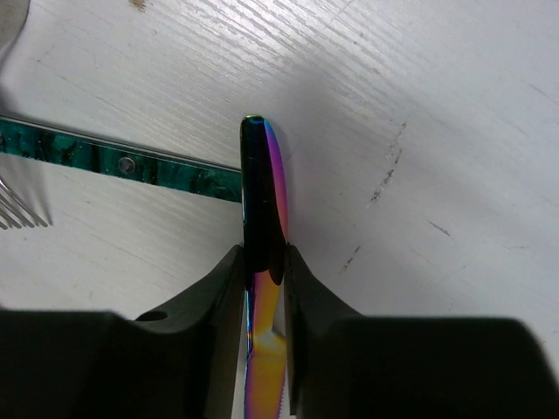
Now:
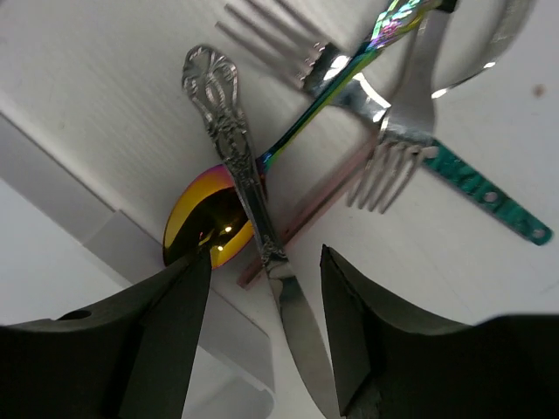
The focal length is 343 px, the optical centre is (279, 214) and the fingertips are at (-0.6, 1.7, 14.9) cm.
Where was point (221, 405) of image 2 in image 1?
out of view
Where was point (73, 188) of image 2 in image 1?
out of view
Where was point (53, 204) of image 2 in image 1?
out of view
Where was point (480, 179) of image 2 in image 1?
[93, 147]
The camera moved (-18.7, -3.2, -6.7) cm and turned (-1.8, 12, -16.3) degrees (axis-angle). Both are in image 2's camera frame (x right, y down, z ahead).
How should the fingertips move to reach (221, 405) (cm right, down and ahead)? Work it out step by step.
Same point in image 1: out of view, so can't triangulate
Depth ≈ 22.7 cm
Right of the camera ≈ -3.9 cm
Down from the camera ≈ 12.8 cm
Offset = (right, down, depth) − fingertips = (-3.9, 12.8, 22.7) − (-0.6, 1.7, 14.9) = (-3.3, 11.1, 7.8) cm
Between the fingers? no
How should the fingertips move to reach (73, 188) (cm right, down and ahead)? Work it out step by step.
Same point in image 1: out of view, so can't triangulate
Depth ≈ 16.8 cm
Right of the camera = (x − centre x) × depth ÷ focal length = (73 − 279) × 16.8 ÷ 343 = -10.1 cm
Down from the camera = (y − centre y) × depth ÷ focal length = (188 − 214) × 16.8 ÷ 343 = -1.3 cm
Offset = (right, down, depth) − fingertips = (-10.1, -1.3, 16.8) − (-0.6, 1.7, 14.9) = (-9.5, -3.0, 1.9) cm
Between the fingers? no
